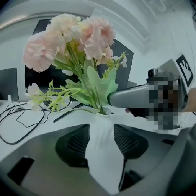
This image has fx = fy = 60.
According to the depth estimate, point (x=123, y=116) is 334 mm from the camera.
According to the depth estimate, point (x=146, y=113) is 107 mm from the camera.
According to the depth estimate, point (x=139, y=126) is 251 mm from the camera.
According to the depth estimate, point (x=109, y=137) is 190 mm from the camera.
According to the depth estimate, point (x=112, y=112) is 359 mm from the camera.
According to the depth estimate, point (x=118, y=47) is 261 mm from the camera.
